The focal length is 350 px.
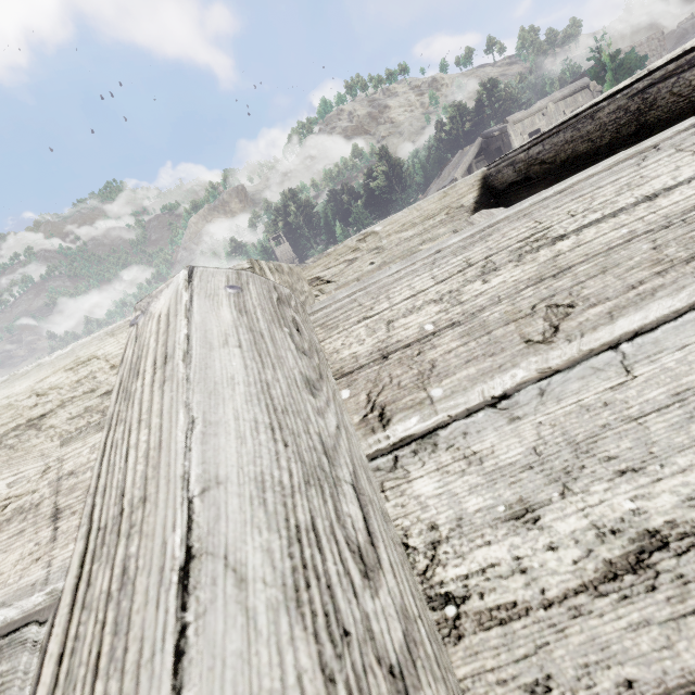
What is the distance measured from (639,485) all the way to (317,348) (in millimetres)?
706

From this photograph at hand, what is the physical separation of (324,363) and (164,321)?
39cm

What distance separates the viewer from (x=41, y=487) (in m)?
1.07

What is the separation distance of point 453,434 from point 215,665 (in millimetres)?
537

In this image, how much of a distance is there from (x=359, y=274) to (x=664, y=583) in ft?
10.9

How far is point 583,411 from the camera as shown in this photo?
665mm

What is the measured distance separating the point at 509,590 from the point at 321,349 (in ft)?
2.18

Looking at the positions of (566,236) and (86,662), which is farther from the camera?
(566,236)

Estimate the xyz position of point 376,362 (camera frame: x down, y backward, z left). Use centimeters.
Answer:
(4, -93, -8)

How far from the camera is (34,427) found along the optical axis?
3.88ft

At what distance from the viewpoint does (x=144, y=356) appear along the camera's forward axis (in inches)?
29.7

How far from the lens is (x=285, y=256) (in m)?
70.4

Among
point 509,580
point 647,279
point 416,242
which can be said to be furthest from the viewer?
point 416,242

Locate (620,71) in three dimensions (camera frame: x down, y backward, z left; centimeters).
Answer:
(-1599, -2011, -1580)

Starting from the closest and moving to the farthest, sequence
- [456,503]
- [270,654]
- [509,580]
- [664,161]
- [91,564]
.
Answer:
1. [270,654]
2. [91,564]
3. [509,580]
4. [456,503]
5. [664,161]

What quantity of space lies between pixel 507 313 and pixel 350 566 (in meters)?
0.70

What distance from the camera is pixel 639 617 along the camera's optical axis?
0.47m

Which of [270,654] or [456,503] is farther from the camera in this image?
[456,503]

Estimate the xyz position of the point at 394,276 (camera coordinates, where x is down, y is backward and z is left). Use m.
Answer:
(-0.23, -1.14, -0.16)

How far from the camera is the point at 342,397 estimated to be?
89 centimetres

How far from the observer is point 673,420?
1.98 ft

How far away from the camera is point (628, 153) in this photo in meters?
1.14

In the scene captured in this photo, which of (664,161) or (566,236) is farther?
(664,161)
